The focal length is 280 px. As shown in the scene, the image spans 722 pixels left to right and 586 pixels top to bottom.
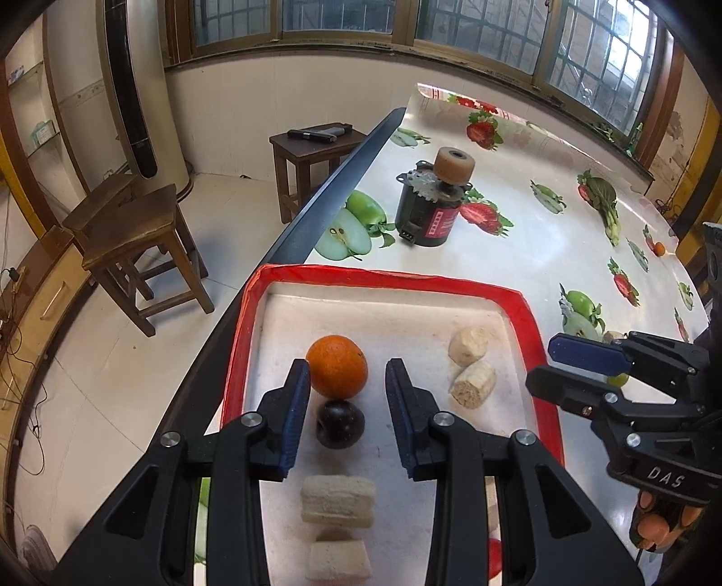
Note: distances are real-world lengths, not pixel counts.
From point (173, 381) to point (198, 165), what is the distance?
154.0 centimetres

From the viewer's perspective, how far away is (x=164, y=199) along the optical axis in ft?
2.44

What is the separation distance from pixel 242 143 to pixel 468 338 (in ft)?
5.67

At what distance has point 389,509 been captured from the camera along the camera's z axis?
12.4 centimetres

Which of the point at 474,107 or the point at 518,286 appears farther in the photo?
the point at 474,107

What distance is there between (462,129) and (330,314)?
455 mm

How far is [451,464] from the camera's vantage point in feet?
0.19

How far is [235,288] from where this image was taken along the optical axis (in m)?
1.13

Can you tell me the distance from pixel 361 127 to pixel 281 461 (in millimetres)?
1410

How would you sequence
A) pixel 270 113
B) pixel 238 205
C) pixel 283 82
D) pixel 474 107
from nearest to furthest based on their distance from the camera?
pixel 474 107
pixel 283 82
pixel 270 113
pixel 238 205

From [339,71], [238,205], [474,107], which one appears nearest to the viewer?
[474,107]

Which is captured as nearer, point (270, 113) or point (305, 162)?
point (305, 162)

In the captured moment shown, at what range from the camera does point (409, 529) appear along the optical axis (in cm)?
11.6

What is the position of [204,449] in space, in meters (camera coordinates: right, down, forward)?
(-0.042, 0.045, 0.065)

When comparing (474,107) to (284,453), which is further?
(474,107)

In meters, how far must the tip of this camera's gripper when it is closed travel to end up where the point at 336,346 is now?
0.01

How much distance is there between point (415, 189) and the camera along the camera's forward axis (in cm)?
22.1

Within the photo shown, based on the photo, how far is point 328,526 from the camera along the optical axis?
0.377ft

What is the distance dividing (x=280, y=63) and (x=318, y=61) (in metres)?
0.20

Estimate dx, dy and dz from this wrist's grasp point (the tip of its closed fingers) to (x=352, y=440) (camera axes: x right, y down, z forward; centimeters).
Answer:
(0.3, 4.2, 0.2)

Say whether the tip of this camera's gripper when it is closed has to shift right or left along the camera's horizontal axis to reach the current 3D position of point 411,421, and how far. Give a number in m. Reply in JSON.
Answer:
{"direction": "right", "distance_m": 0.020}

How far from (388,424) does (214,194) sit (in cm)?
177.6

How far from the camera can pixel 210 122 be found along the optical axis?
132.5cm

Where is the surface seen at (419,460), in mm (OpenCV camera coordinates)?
(20, 46, 66)

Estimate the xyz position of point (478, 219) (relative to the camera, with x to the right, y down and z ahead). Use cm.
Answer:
(15.4, -8.9, 29.4)

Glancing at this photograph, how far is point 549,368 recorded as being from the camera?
0.353ft

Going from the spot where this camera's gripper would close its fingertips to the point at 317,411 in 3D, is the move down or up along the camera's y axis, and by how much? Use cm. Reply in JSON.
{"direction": "down", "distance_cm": 3.3}
